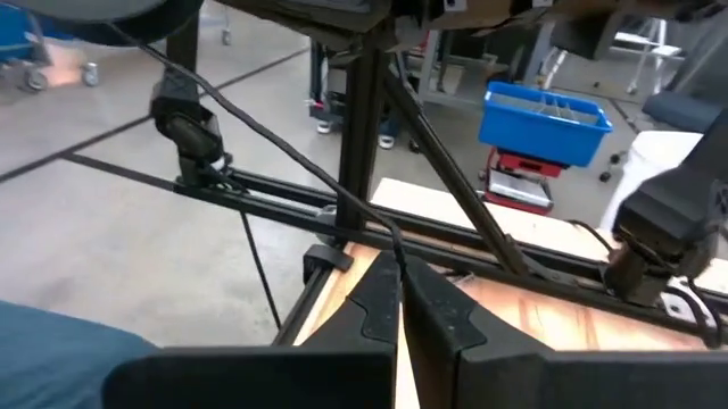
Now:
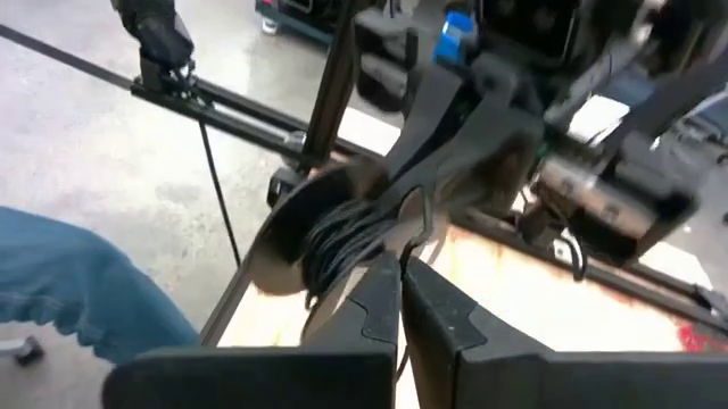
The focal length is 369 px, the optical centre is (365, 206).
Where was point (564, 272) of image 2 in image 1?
[688, 337]
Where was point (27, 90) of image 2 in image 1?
[123, 212]
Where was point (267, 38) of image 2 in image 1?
[322, 137]
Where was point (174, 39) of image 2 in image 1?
[202, 134]
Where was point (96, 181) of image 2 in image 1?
[170, 286]
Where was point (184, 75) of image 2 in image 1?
[219, 167]
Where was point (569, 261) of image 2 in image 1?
[692, 321]
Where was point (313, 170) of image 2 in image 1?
[350, 243]
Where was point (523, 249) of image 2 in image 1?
[619, 310]
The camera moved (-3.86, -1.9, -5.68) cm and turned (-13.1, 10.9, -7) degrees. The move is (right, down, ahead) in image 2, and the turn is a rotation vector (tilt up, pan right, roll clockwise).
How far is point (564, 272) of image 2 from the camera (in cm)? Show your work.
Same point in image 1: (688, 337)
Lens distortion: small
With the camera's turn undone = (688, 337) rotated by (13.1, -10.9, 7) degrees = (557, 265)
Parallax in x = 557 - 564 = -7 px, too small to triangulate
Depth by eye: about 57.5 cm
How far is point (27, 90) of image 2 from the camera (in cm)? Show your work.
Same point in image 1: (123, 212)
Lens distortion: small
With the camera's turn undone = (123, 212) rotated by (13.1, -10.9, 7) degrees = (2, 79)
Parallax in x = 2 - 27 = -25 px
Pixels from centre = 2 - 365 = -363 px
Depth = (focal length * move right - pixels from centre * move ahead) / parallax = (369 * (-3.86) - (-363) * (-5.68)) / (-25) = (-1424.34 - 2061.84) / (-25) = -3486.18 / (-25) = 139.4 cm
